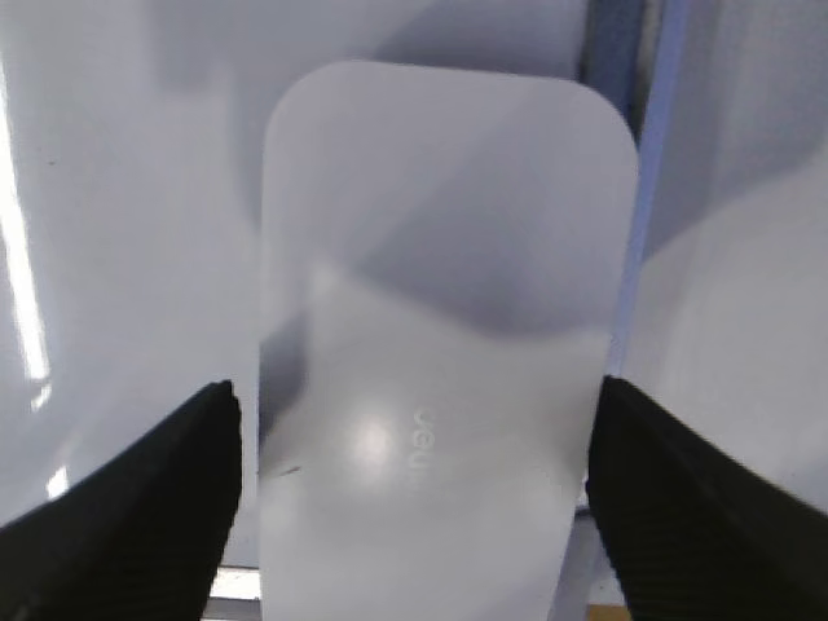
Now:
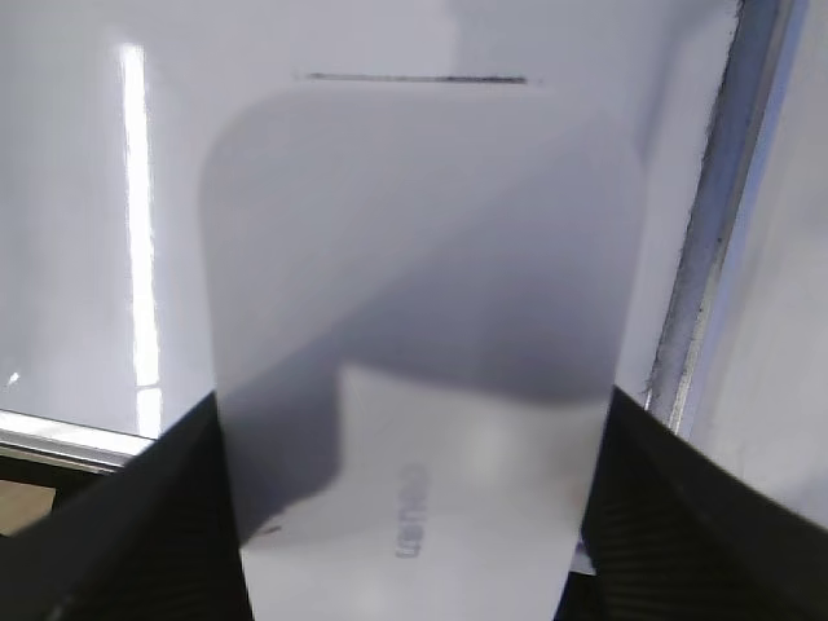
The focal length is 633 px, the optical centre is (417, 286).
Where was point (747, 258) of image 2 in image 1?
[673, 152]
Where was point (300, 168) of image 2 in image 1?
out of view
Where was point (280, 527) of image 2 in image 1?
moved
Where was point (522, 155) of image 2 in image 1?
out of view
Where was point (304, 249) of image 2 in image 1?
out of view
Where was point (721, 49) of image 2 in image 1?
out of view
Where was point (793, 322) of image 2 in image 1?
[748, 250]
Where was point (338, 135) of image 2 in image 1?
out of view
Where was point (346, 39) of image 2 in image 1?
out of view
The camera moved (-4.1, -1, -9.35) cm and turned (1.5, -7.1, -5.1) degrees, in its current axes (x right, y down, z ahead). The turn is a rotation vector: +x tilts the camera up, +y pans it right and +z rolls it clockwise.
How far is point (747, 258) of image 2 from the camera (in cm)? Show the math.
Same point in image 1: (673, 152)
Lens distortion: small
Corrected for the turn = (673, 152) rotated by (-1.5, 7.1, 5.1) degrees = (779, 190)
Shift in y = 190 − 258 = -68 px
Pixels from centre = 190 − 286 = -96 px
Depth = (focal length × move down − pixels from centre × move ahead) / shift = (633 × (-1) − (-96) × (-9.35)) / (-68) = (-633 − 897.6) / (-68) = -1530.6 / (-68) = 22.5 cm
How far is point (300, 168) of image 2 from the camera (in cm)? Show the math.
Same point in image 1: out of view, so can't triangulate
Estimated depth ≈ 8.4 cm
